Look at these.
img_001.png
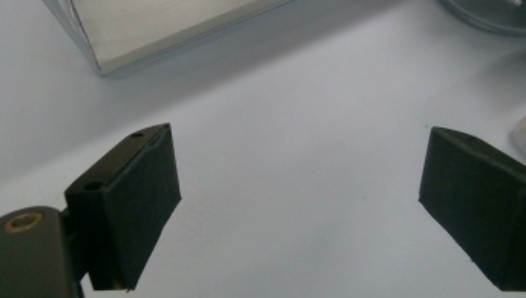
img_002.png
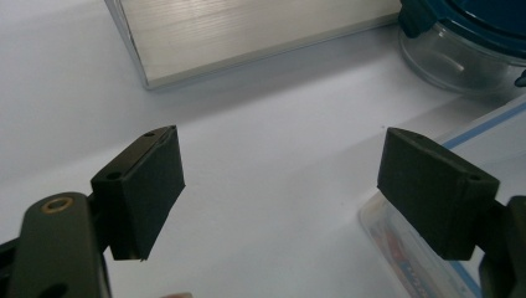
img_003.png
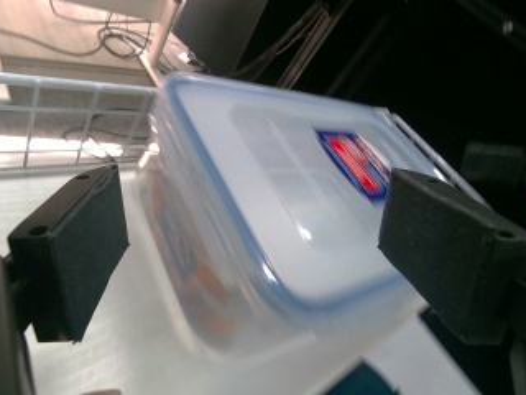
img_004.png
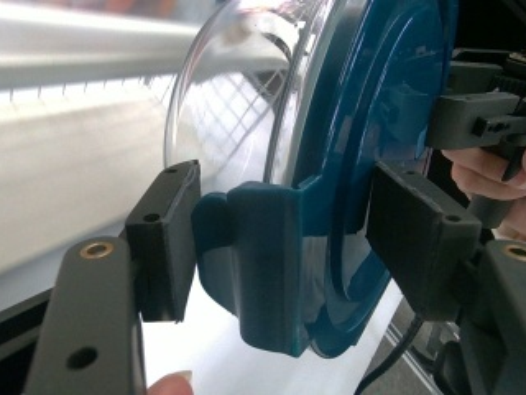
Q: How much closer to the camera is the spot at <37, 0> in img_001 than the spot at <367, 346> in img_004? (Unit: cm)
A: 18.2 cm
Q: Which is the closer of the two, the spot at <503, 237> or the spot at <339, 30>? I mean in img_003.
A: The spot at <503, 237>
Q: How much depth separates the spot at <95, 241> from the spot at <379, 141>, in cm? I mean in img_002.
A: 17.4 cm
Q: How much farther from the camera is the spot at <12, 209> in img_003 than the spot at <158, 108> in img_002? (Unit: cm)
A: 11.4 cm
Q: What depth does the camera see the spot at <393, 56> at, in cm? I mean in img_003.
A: 138.3 cm
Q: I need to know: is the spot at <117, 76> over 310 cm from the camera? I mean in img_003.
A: Nope
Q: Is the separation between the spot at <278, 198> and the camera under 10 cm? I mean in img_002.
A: Nope
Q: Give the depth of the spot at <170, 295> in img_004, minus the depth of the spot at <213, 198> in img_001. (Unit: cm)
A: -10.7 cm
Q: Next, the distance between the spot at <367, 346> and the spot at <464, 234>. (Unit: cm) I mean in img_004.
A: 42.1 cm
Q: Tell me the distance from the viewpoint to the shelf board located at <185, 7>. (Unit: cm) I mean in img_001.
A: 24.2 cm
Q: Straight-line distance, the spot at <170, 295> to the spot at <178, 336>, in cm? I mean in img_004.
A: 26.4 cm
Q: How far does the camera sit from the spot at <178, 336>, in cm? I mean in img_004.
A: 31.9 cm
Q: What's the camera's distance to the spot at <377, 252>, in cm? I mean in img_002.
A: 18.5 cm
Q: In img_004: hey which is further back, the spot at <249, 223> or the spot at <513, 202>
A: The spot at <513, 202>
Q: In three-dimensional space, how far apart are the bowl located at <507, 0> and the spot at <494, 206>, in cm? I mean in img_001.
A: 23.9 cm
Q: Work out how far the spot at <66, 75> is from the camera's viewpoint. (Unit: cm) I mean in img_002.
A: 24.0 cm
